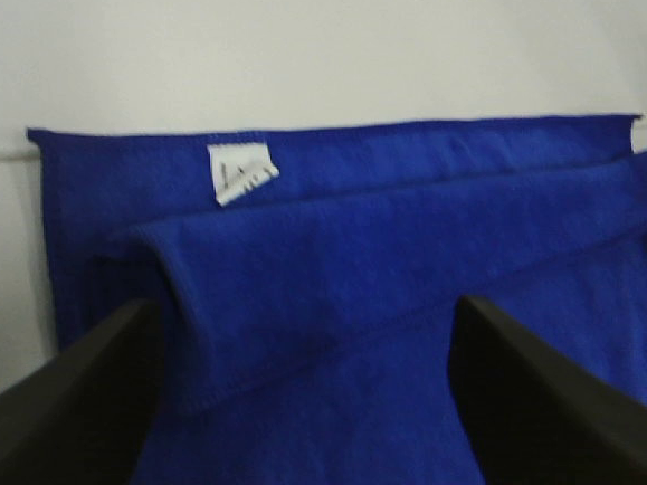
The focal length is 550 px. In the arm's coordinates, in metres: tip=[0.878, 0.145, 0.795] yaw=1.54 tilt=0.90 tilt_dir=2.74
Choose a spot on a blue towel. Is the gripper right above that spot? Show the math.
Blue towel: pixel (308, 294)
Going straight down, the gripper lands at: (210, 375)
Error right in the picture ≈ 0.034 m
Error up in the picture ≈ 0.030 m
Picture right, in the arm's axes = (cos(yaw), sin(yaw)) = (cos(1.54), sin(1.54)) = (0.031, 1.000)
Picture up, in the arm's axes = (-sin(yaw), cos(yaw)) = (-1.000, 0.031)
Move = error right · picture right + error up · picture up = 0.034 · (0.031, 1.000) + 0.030 · (-1.000, 0.031) = (-0.029, 0.035) m
New position = tip + move = (0.878, 0.145) + (-0.029, 0.035) = (0.849, 0.180) m
Distance to move = √((-0.029)² + 0.035²) = 0.045 m
Lined up (within 0.02 m)? 0.045 ≥ 0.02, so no
